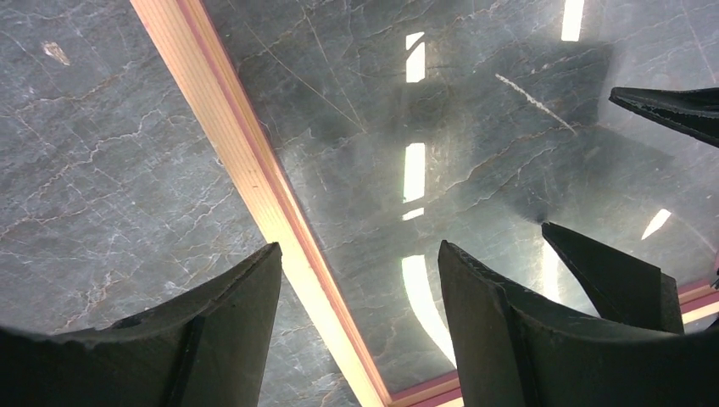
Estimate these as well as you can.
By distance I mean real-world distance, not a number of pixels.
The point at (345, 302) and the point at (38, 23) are 0.209m apart.
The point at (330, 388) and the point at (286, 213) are 0.178m apart.
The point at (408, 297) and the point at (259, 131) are 0.154m apart.
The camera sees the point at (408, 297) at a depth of 0.259m.
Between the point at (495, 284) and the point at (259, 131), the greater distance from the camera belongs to the point at (259, 131).
